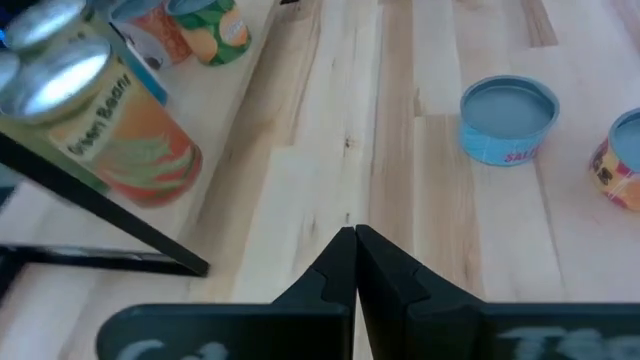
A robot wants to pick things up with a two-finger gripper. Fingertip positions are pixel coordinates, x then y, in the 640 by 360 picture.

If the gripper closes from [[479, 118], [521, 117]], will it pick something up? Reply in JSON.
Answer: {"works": false, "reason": "too_narrow"}

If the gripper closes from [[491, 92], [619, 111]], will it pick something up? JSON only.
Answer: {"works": false, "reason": "finger_hits_object"}

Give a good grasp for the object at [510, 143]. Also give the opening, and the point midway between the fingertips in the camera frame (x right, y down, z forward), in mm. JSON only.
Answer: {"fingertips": [[445, 118], [564, 140]], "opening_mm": 87, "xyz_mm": [142, -44, 256]}

